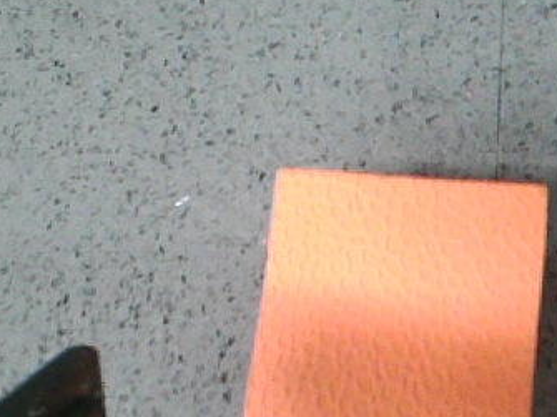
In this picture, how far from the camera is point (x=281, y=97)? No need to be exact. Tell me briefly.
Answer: Around 10 inches.
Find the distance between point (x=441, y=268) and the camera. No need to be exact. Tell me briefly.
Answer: Around 7 inches.
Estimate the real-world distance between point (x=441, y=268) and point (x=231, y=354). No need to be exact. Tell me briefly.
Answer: Just about 3 inches.
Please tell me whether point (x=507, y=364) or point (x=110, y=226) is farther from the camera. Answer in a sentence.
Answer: My answer is point (x=110, y=226).
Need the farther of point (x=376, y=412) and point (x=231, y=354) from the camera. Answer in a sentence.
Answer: Point (x=231, y=354) is the more distant one.
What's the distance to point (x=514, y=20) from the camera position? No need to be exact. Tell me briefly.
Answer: About 10 inches from the camera.
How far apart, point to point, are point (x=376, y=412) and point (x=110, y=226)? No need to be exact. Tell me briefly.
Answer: Just about 5 inches.
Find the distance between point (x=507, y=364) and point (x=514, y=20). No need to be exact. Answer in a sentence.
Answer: I get 5 inches.
